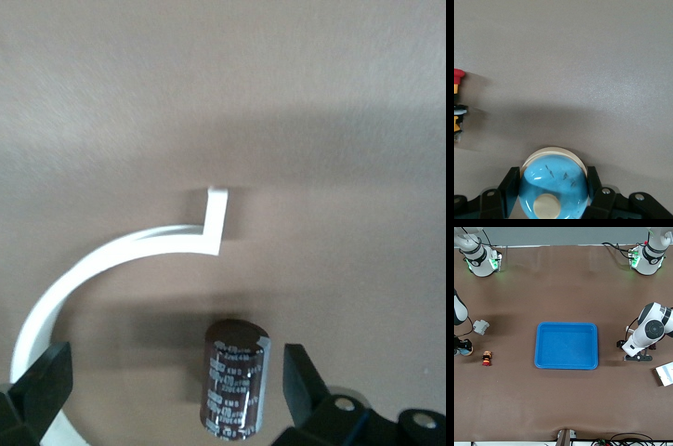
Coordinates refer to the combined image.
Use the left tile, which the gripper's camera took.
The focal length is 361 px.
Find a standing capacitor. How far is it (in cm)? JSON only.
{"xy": [236, 386], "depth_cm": 15.5}
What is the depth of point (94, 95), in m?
0.15
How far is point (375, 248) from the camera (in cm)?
16.7
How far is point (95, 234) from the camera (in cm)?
17.0
